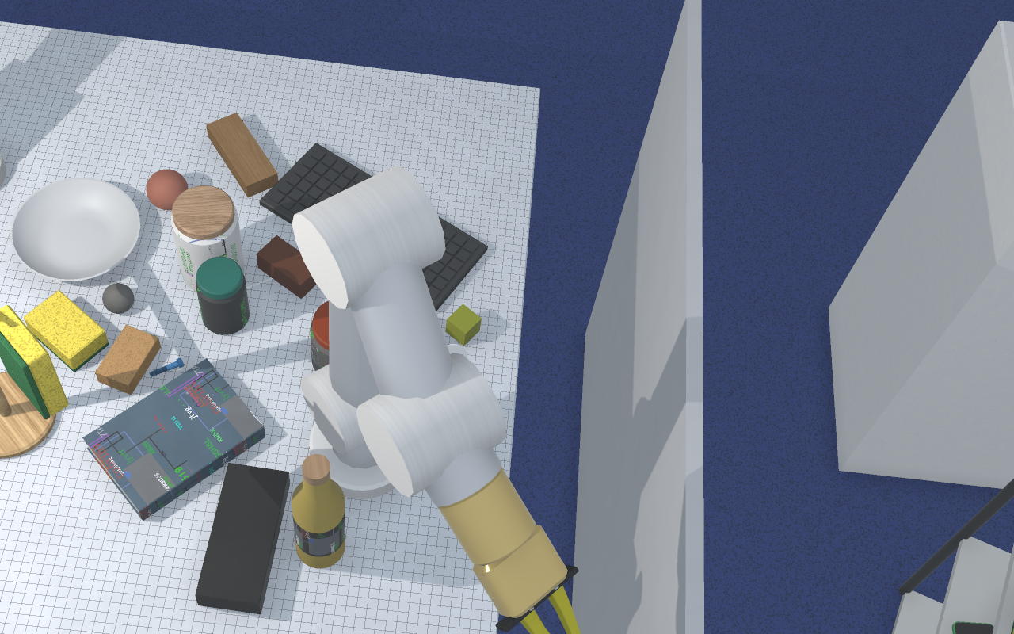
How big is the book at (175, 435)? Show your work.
Real size ≈ 18.3 cm
Edges: (111, 480), (236, 394)
Apparent size = √((236 − 111)² + (480 − 394)²) = 152 px
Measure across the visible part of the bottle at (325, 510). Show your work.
Real size ≈ 5.8 cm
Edges: (293, 512), (345, 509)
Apparent size = √((345 − 293)² + (512 − 509)²) = 52 px
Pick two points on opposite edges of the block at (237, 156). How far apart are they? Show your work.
Real size ≈ 5.5 cm
Edges: (226, 164), (257, 143)
Apparent size = √((257 − 226)² + (164 − 143)²) = 37 px
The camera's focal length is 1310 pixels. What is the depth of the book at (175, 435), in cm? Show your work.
Depth = focal length × real size ÷ apparent size = 1310 × 18.3 ÷ 152 = 157.7 cm
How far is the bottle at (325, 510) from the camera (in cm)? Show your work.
Depth = focal length × real size ÷ apparent size = 1310 × 5.8 ÷ 52 = 146.1 cm
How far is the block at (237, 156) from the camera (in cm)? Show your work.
Depth = focal length × real size ÷ apparent size = 1310 × 5.5 ÷ 37 = 194.7 cm
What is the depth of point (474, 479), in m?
1.25
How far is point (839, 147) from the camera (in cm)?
298.0
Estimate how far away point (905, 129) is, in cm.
302.7
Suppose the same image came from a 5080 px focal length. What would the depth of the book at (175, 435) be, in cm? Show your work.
Depth = focal length × real size ÷ apparent size = 5080 × 18.3 ÷ 152 = 611.6 cm
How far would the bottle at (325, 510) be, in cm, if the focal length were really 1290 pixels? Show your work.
Depth = focal length × real size ÷ apparent size = 1290 × 5.8 ÷ 52 = 143.9 cm
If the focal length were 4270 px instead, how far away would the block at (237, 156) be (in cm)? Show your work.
Depth = focal length × real size ÷ apparent size = 4270 × 5.5 ÷ 37 = 634.7 cm
